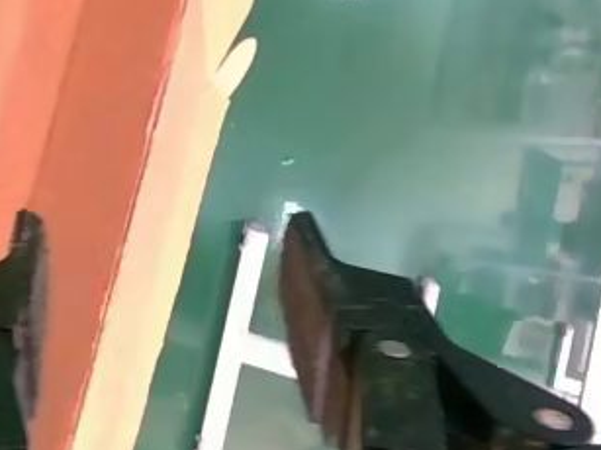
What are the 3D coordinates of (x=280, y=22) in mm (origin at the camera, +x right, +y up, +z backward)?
(-40, 362, -1553)

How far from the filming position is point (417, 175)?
2055 millimetres

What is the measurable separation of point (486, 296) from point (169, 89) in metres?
2.252

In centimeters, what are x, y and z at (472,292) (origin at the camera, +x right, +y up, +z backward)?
(43.4, -17.7, -239.6)

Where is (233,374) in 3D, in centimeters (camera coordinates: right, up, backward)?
(-13.5, -29.4, -169.4)

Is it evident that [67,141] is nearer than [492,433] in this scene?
No

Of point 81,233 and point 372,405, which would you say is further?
point 81,233

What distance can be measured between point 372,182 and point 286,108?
363 mm

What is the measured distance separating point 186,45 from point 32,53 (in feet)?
0.193

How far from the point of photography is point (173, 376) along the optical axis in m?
1.566

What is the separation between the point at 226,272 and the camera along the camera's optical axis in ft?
5.355

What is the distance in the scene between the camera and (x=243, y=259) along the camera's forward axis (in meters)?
1.660

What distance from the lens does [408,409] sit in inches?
4.27

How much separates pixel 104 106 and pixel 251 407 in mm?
1562

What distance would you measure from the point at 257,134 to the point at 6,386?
147.1 centimetres

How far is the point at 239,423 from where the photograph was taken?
1.775 meters

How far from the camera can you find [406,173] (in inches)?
79.07

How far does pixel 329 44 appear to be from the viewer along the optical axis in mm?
1688

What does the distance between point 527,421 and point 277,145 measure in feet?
4.907

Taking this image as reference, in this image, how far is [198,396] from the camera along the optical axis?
1.648 meters
